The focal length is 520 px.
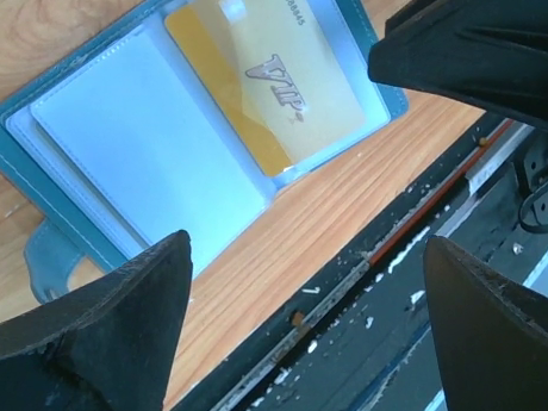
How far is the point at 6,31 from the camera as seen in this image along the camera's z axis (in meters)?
0.182

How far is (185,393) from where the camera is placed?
0.823 ft

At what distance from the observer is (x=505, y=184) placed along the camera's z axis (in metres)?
0.370

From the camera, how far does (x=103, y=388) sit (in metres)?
0.088

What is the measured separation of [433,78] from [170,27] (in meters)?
0.103

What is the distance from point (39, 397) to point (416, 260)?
28.8 cm

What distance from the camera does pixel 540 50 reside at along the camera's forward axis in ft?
0.494

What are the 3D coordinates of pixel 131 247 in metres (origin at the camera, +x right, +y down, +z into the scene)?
(-0.056, 0.016, 0.210)

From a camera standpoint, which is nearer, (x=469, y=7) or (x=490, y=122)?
(x=469, y=7)

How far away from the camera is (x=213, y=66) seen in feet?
0.700

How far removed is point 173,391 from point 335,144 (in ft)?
0.451

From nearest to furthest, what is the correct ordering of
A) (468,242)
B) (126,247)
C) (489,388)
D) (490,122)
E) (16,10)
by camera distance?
(489,388)
(16,10)
(126,247)
(468,242)
(490,122)

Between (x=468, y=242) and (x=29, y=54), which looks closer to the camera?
(x=29, y=54)

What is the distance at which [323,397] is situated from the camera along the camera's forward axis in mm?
304

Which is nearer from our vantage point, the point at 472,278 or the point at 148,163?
the point at 472,278

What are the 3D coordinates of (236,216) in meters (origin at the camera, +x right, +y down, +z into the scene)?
(-0.016, 0.005, 0.233)

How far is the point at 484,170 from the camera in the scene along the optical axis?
354 mm

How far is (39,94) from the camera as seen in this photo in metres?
0.183

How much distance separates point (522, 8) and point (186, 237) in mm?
121

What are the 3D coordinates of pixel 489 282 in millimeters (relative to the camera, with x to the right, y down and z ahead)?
(44, 16, 103)

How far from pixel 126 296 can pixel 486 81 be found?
13.5cm

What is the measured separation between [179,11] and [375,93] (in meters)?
0.091

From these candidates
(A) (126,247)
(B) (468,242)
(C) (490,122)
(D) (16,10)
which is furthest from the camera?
(C) (490,122)
